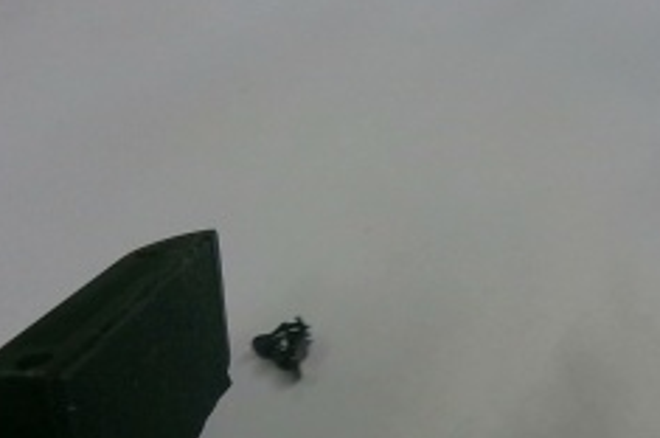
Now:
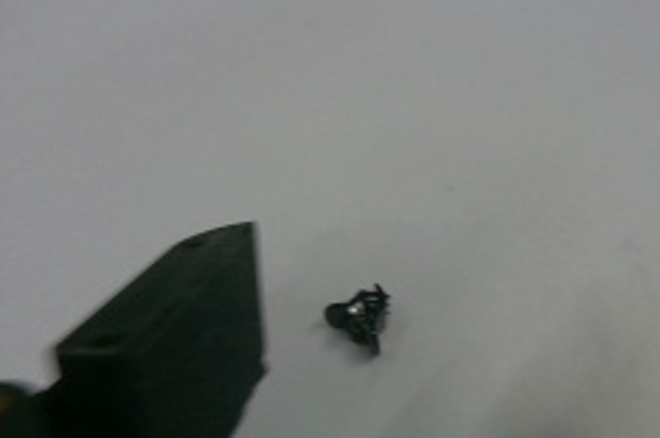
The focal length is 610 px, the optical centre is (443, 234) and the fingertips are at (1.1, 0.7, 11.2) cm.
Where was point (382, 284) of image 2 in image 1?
[302, 316]
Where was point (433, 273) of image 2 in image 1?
[355, 305]
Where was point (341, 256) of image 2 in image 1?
[268, 294]
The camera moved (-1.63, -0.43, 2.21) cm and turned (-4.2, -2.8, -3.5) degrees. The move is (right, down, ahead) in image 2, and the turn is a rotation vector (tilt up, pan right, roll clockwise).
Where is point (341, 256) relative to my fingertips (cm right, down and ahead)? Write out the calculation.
In image 1: (268, 294)
Lens distortion: small
With the camera's turn undone = (268, 294) rotated by (4.2, 2.8, 3.5) degrees = (299, 239)
Disparity in x = 299 - 341 = -42 px
Pixels from centre = 299 - 443 = -144 px
Depth = (focal length * move right - pixels from centre * move ahead) / disparity = (610 * (-1.63) - (-144) * 2.21) / (-42) = (-994.3 - (-318.24)) / (-42) = -676.06 / (-42) = 16.1 cm
Right of the camera = (x - centre x) * depth / focal length = (341 - 443) * 16.1 / 610 = -2.7 cm
Down from the camera = (y - centre y) * depth / focal length = (256 - 234) * 16.1 / 610 = 0.6 cm
From the fingertips = (right, down, depth) - fingertips = (-2.7, 0.6, 16.1) - (1.1, 0.7, 11.2) = (-3.8, -0.1, 4.9) cm
Is that point where the fingertips would close? no
